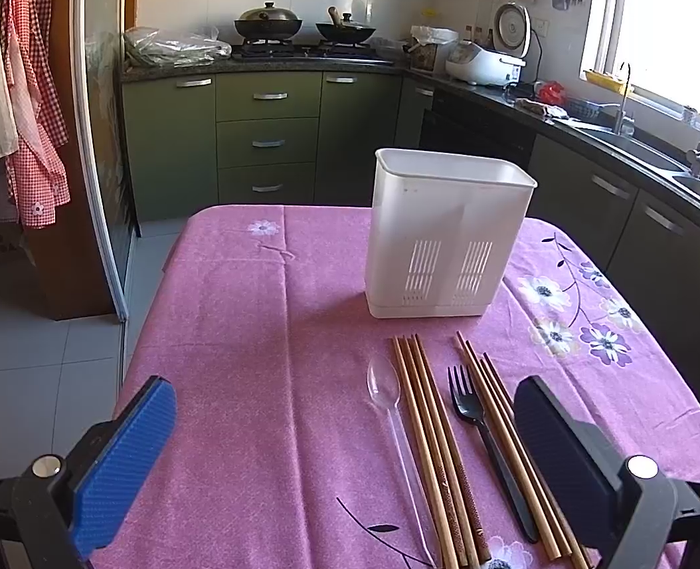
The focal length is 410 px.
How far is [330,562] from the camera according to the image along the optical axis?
21.8 cm

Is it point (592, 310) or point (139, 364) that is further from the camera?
point (592, 310)

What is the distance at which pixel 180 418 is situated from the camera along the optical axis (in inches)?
11.47

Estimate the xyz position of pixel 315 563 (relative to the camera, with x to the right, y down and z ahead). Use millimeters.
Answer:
(-21, 178, 216)

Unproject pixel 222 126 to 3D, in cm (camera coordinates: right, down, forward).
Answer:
(-55.6, -68.2, 162.2)

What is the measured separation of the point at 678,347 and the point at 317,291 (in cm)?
91.6

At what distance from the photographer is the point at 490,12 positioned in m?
1.725

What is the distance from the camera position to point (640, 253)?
0.846m

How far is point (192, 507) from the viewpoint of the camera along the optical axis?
235 mm

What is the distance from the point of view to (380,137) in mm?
1928

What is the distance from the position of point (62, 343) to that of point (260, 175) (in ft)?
3.768

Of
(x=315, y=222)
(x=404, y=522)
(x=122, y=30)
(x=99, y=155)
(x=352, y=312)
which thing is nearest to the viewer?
(x=404, y=522)

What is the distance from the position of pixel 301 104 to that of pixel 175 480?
1.728 metres

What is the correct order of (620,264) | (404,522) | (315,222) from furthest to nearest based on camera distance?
(620,264), (315,222), (404,522)

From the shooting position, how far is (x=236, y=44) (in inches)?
71.38

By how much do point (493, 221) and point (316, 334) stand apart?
19.7 centimetres

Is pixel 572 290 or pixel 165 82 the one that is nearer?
pixel 572 290

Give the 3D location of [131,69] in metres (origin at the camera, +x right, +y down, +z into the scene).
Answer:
(-0.906, -0.884, 1.349)

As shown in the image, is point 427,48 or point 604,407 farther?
point 427,48

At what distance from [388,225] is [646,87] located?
171.2 centimetres

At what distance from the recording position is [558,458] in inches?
3.34

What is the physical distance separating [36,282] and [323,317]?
5.526 ft

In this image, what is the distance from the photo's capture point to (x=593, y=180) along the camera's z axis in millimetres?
947
